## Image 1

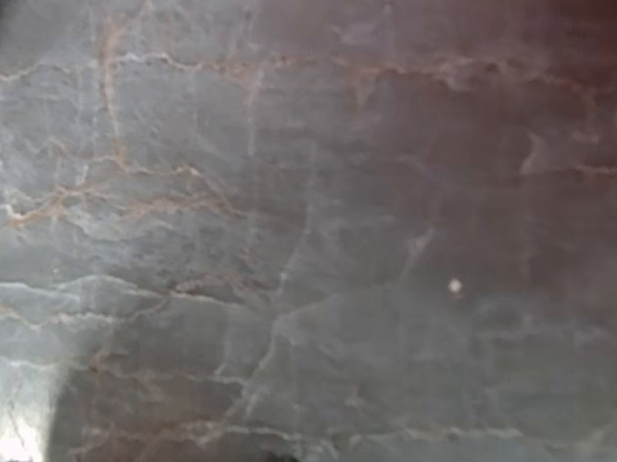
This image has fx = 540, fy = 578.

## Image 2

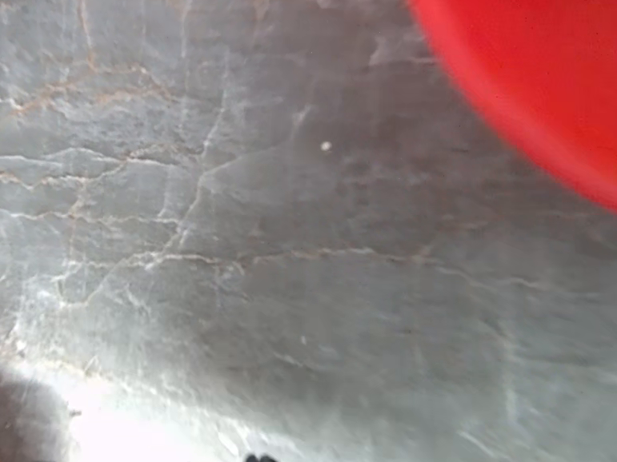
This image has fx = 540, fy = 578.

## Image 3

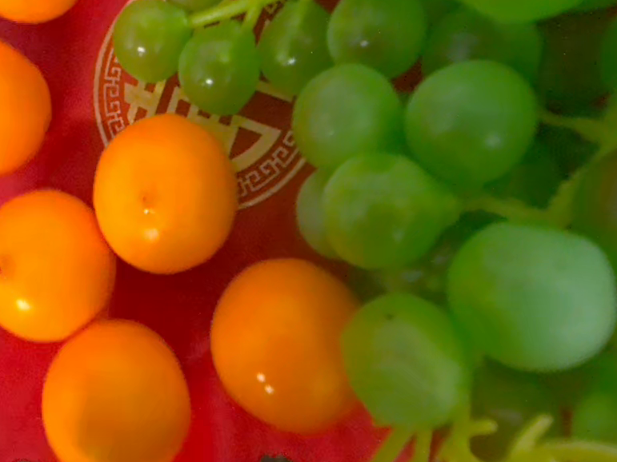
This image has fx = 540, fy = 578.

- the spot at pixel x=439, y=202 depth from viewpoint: 9 cm
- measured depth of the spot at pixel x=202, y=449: 13 cm
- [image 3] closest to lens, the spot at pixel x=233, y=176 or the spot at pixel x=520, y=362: The spot at pixel x=520, y=362
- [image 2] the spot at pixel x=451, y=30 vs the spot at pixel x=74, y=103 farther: The spot at pixel x=74, y=103
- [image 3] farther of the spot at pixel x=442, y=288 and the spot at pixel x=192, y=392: The spot at pixel x=192, y=392
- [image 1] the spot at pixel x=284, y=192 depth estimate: 10 cm
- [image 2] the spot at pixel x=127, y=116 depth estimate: 13 cm
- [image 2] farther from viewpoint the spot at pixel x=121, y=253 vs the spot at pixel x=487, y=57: The spot at pixel x=121, y=253
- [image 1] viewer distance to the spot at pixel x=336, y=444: 10 cm
